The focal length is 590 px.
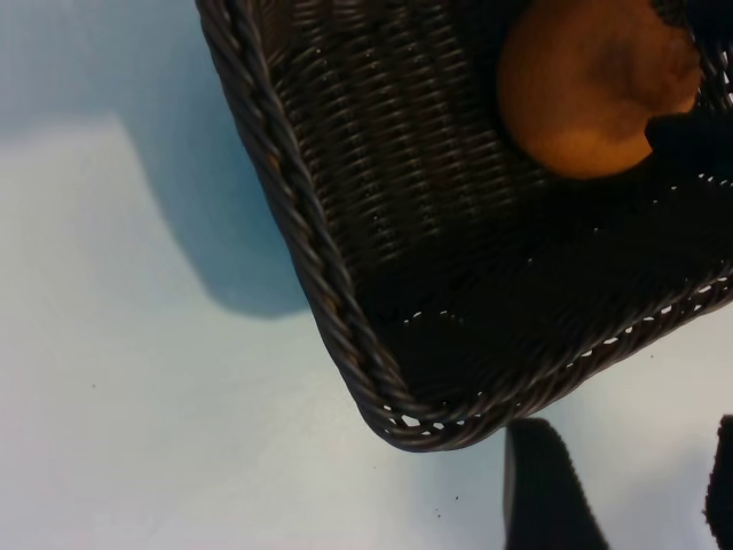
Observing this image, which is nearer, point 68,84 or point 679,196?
point 68,84

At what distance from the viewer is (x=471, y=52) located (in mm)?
214

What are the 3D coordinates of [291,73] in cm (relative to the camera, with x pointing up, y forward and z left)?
(6.0, 19.1, 2.6)

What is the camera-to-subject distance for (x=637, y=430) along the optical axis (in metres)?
0.27

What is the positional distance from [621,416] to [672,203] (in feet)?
0.32

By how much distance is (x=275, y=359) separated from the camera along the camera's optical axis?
207 mm

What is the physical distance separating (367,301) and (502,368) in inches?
2.22

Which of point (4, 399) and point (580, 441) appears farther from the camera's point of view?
point (580, 441)

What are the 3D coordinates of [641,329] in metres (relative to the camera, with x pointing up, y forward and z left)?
(-0.022, 0.191, -0.086)

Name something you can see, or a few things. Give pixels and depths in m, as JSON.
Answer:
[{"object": "orange", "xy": [591, 85], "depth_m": 0.190}]

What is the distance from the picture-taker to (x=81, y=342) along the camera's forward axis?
18.1cm

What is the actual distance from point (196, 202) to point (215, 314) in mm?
37

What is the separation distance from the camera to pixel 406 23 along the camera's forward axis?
0.666 ft

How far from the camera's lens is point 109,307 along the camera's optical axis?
18.3 cm

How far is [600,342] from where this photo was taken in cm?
18.0

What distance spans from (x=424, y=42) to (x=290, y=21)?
4.7cm

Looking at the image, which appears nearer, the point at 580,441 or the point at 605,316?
the point at 605,316

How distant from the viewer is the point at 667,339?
27.2cm
